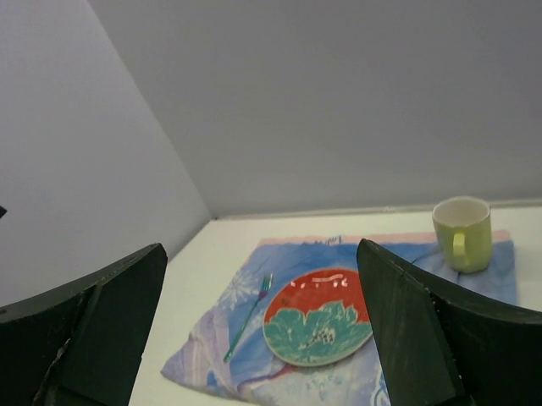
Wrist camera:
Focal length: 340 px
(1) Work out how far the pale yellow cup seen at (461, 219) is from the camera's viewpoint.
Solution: 0.536 metres
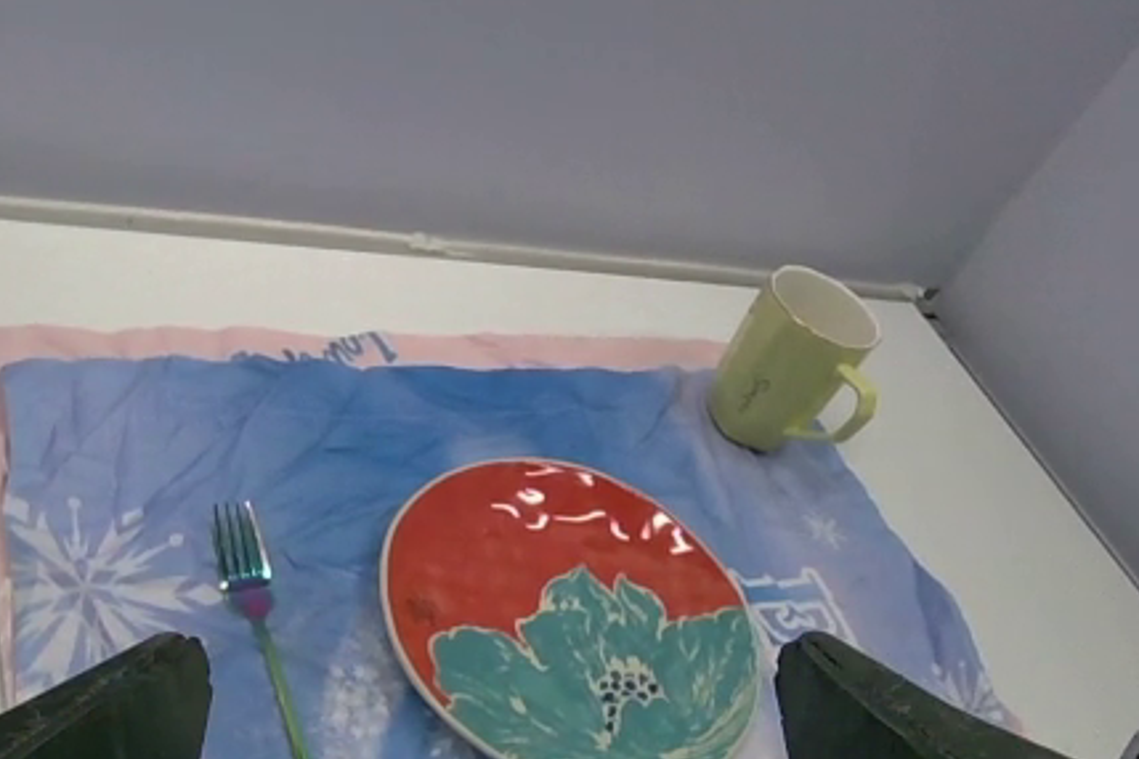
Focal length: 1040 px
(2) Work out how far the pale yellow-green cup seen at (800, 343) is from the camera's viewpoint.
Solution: 0.661 metres
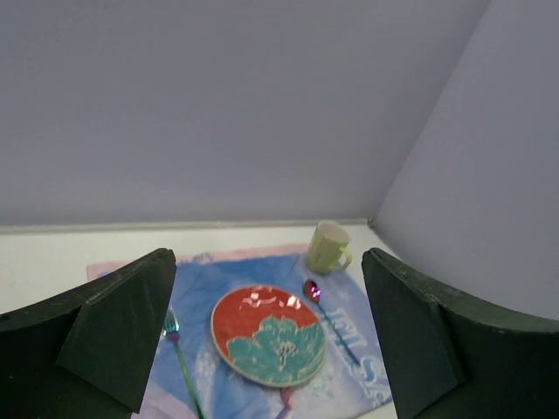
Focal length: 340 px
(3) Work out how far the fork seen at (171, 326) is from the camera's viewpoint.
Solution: 0.573 metres
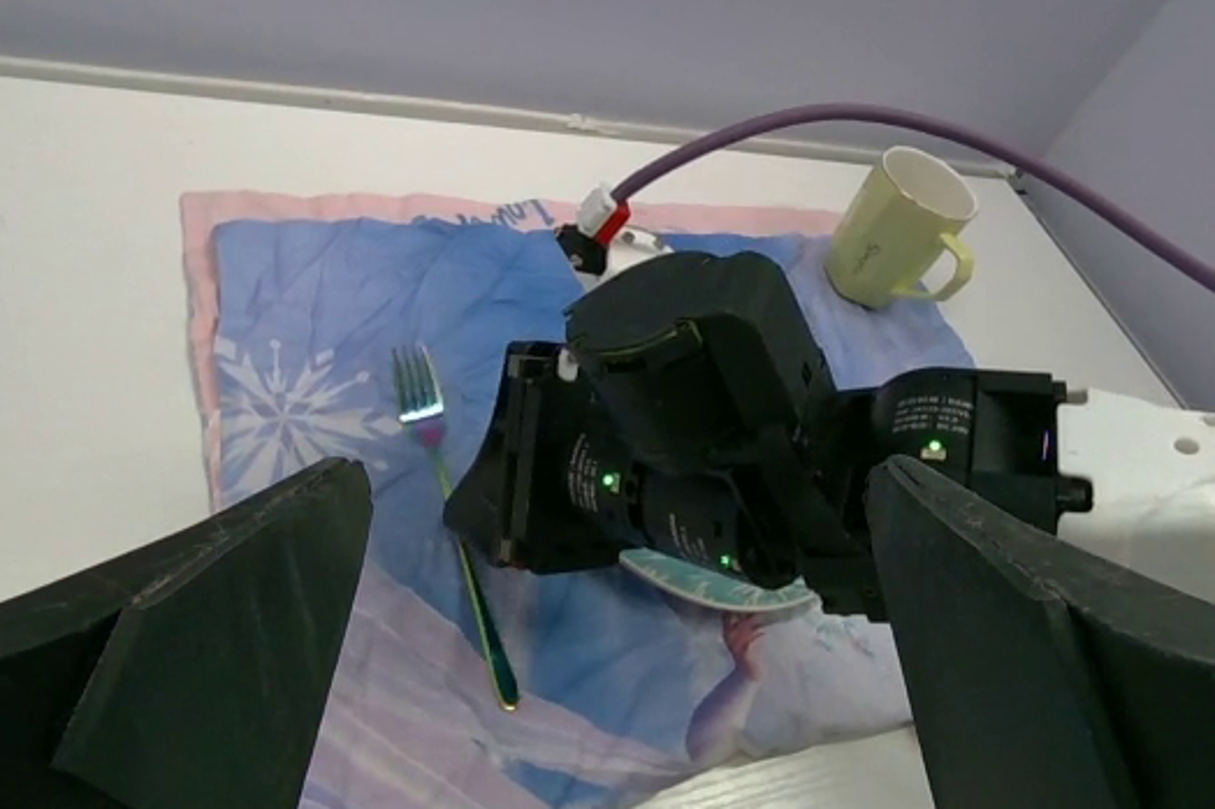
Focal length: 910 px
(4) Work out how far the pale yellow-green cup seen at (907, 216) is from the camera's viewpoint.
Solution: 0.661 metres
